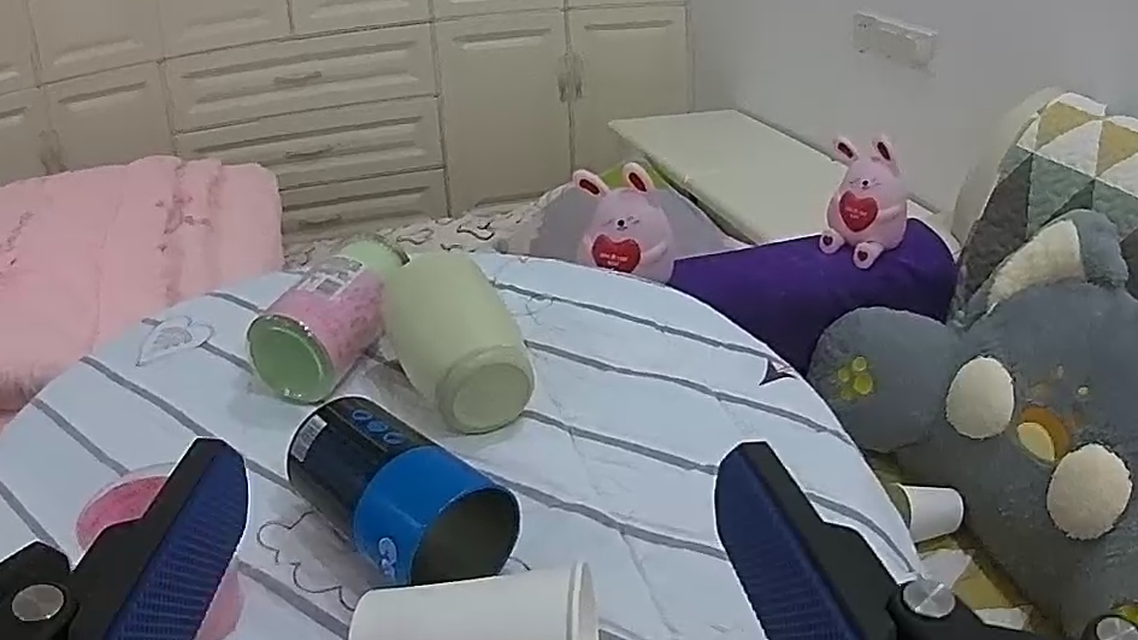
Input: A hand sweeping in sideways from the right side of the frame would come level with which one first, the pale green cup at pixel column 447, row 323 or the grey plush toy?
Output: the grey plush toy
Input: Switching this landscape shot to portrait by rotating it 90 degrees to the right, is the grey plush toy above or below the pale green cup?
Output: below
